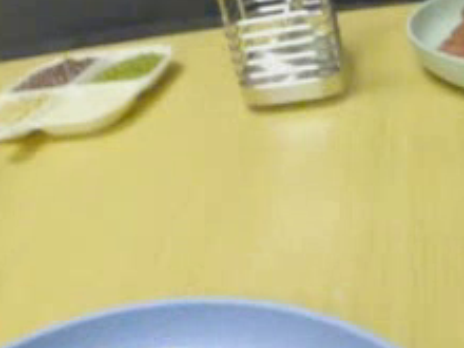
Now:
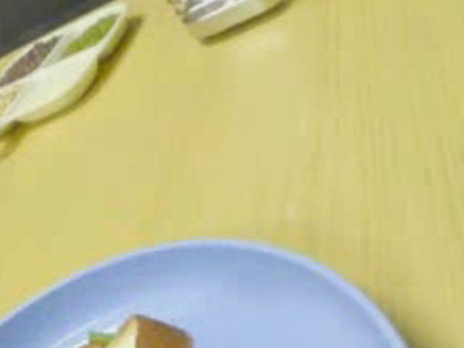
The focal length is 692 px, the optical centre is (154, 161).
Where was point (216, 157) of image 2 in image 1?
[254, 221]
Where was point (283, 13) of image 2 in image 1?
[338, 104]
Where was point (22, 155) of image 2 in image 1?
[37, 164]
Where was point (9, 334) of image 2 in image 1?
[37, 347]
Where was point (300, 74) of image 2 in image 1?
[350, 163]
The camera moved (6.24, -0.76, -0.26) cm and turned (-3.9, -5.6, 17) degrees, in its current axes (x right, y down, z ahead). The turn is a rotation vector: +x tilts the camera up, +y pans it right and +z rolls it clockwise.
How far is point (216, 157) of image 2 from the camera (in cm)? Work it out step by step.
Same point in image 1: (254, 221)
Lens distortion: too large to triangulate
Depth ≈ 36.9 cm
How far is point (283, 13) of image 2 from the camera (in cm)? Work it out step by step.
Same point in image 1: (338, 104)
Lens distortion: too large to triangulate
Depth ≈ 47.3 cm
